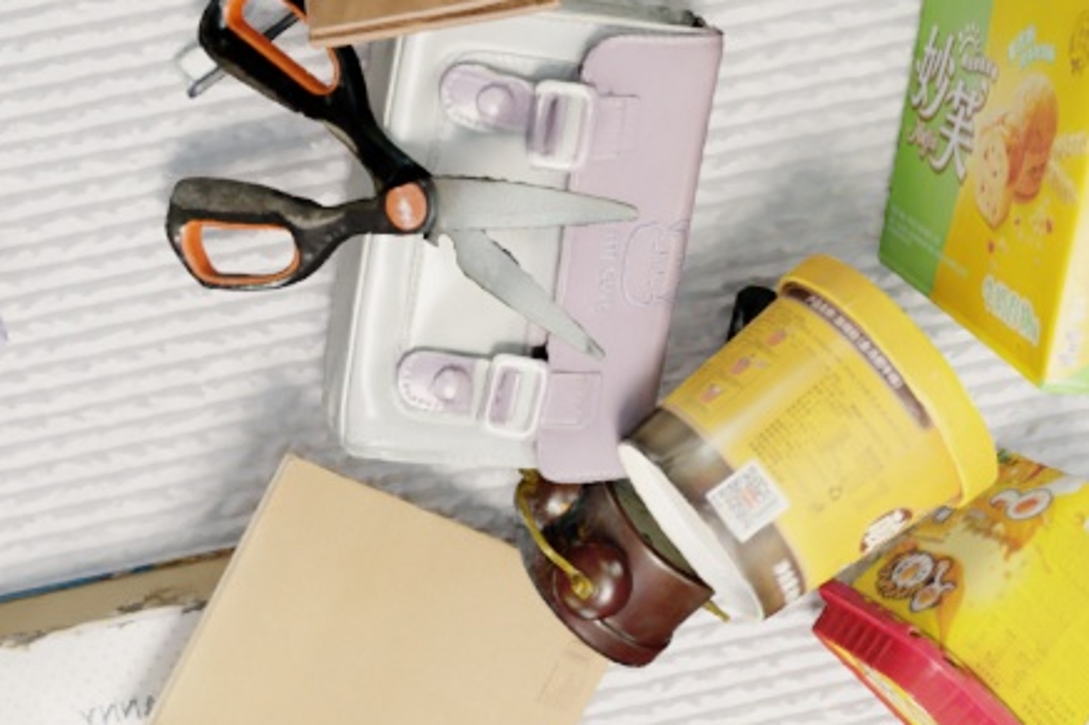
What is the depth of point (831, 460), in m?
0.878
